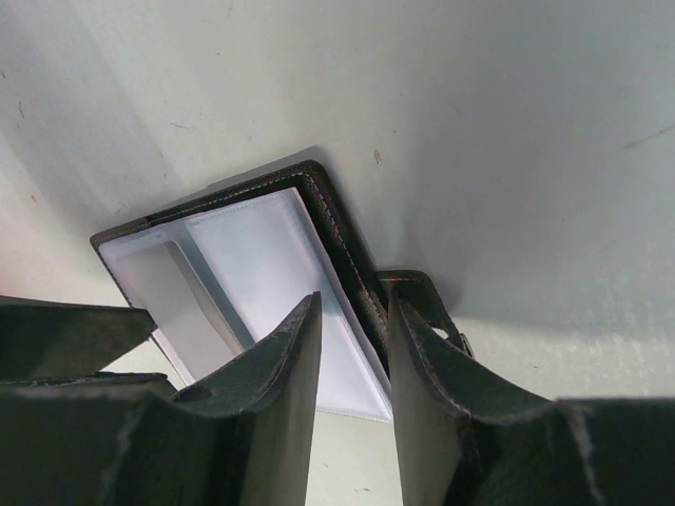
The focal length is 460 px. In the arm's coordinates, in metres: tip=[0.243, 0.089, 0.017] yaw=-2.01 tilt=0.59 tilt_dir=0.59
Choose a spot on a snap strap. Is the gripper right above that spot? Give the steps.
Snap strap: pixel (429, 300)
Where the gripper would land: (355, 302)
Offset right in the image ≈ 0.023 m
Offset up in the image ≈ 0.007 m
Image right, in the arm's axes = (cos(yaw), sin(yaw)) = (cos(-2.01), sin(-2.01)) = (-0.425, -0.905)
Image up, in the arm's axes = (-sin(yaw), cos(yaw)) = (0.905, -0.425)
Move = offset right × image right + offset up × image up = 0.023 × (-0.425, -0.905) + 0.007 × (0.905, -0.425) = (-0.003, -0.024) m
Target = tip + move = (0.243, 0.089) + (-0.003, -0.024) = (0.240, 0.065) m
Distance to move = √((-0.003)² + (-0.024)²) = 0.024 m
Lined up (within 0.02 m)? 0.024 ≥ 0.02, so no
